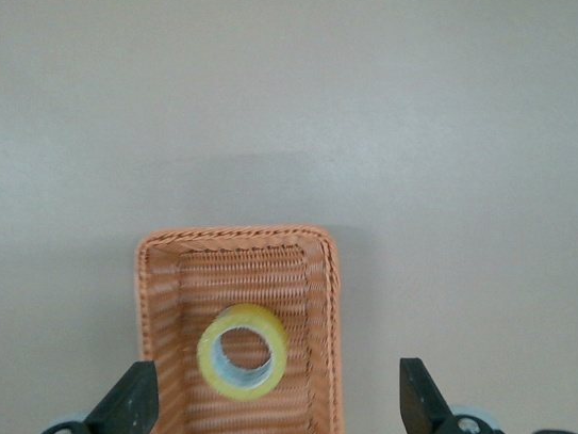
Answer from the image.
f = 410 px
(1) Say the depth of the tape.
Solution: Roughly 512 mm
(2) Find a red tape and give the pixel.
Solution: Can't see any red tape
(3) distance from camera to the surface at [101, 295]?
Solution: Roughly 566 mm
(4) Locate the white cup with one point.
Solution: Not in this picture
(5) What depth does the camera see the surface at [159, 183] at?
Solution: Roughly 555 mm
